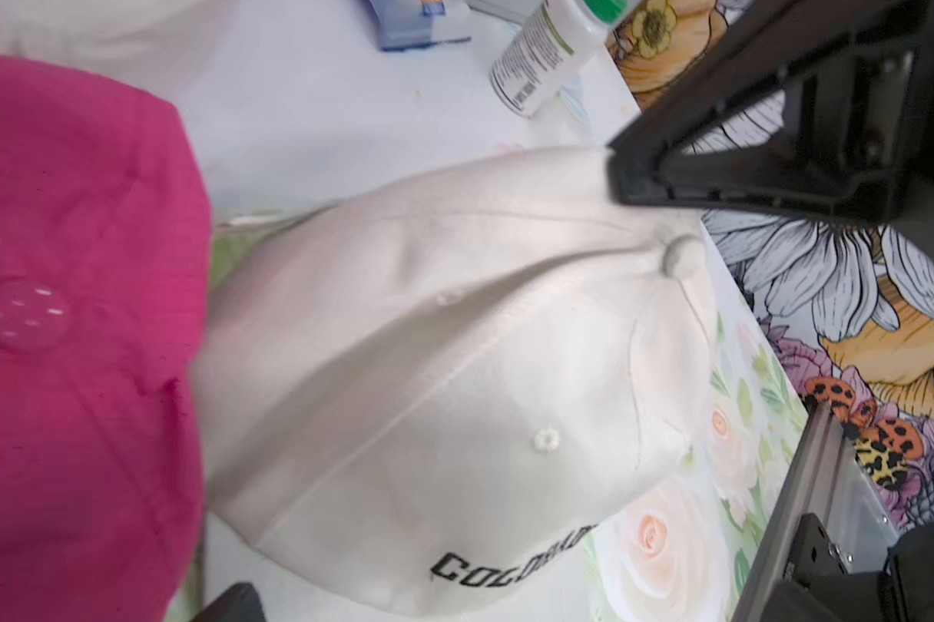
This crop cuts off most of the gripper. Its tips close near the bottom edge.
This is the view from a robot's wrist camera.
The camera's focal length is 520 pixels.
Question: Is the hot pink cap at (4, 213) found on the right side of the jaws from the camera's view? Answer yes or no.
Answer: no

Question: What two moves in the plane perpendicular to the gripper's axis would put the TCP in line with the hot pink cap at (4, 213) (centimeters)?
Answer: left by 12.3, up by 5.4

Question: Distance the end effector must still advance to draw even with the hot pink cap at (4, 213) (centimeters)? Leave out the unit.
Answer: 5.9

